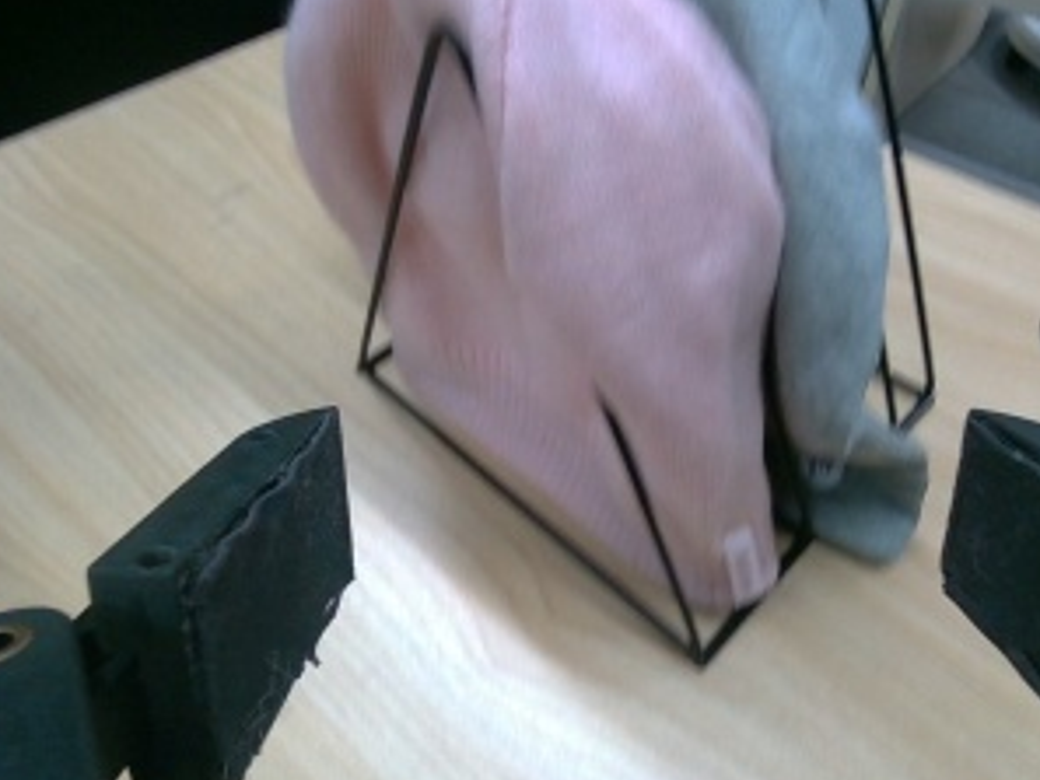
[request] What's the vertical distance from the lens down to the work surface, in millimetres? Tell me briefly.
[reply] The camera is at 249 millimeters.
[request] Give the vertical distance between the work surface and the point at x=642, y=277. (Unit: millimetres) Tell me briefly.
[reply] It's 136 millimeters up.
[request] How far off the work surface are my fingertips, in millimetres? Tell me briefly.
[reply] The tips are 159 millimeters up.
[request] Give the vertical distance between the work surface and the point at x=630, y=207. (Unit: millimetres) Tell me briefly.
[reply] It's 151 millimeters up.
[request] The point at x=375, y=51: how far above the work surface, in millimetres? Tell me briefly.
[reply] Its height is 154 millimeters.
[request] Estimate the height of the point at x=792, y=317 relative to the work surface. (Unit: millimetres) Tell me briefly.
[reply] Its height is 111 millimeters.
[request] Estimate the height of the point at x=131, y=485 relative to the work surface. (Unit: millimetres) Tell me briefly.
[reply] Its height is 0 millimeters.
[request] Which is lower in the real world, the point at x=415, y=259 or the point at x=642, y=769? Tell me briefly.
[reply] It's the point at x=642, y=769.
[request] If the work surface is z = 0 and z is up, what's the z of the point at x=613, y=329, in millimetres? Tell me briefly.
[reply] It's 123 millimeters up.
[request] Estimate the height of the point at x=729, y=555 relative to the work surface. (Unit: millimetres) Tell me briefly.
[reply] It's 39 millimeters up.
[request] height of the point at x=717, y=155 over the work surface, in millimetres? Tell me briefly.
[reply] Its height is 157 millimeters.
